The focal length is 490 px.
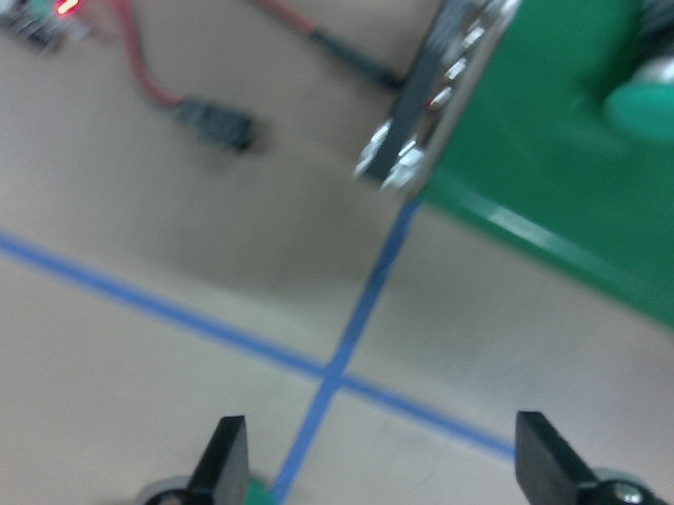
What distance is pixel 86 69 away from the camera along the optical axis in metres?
0.251

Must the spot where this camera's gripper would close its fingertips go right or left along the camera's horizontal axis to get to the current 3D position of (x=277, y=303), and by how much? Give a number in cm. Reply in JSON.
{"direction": "left", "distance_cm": 4.7}

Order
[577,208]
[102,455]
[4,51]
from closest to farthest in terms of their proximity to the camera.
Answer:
[577,208]
[4,51]
[102,455]

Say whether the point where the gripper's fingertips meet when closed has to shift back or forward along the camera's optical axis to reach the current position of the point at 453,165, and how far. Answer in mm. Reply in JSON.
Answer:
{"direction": "forward", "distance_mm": 38}

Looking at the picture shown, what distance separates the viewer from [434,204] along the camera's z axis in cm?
20.5

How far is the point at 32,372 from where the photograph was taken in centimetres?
26.3

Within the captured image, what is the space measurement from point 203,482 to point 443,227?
197 millimetres

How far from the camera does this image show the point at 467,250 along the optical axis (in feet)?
0.908

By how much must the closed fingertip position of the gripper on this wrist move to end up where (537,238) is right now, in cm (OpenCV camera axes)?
(7.1, -6.4, 4.5)

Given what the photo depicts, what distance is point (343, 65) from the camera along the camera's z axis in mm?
261

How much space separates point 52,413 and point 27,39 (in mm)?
197

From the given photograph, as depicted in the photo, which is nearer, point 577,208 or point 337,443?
point 577,208

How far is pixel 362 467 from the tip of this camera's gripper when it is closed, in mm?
141

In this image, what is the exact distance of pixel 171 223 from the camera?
26.2cm

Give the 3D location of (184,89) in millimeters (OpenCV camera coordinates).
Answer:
(-81, -87, 257)

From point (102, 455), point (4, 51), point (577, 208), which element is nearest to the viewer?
point (577, 208)

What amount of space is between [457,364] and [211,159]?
0.591 ft

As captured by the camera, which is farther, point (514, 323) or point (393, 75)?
point (514, 323)

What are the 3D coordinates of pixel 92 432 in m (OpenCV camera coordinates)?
(-0.137, 0.099, 0.269)

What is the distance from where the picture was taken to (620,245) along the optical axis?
0.207m

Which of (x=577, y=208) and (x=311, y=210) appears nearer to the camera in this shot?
(x=577, y=208)

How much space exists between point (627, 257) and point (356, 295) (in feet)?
0.437

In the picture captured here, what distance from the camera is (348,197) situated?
10.58 inches

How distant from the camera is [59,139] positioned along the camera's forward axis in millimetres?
253

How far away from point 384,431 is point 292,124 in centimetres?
18.2

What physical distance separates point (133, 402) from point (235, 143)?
15.3cm

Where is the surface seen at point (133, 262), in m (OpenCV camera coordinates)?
(-0.111, 0.004, 0.263)
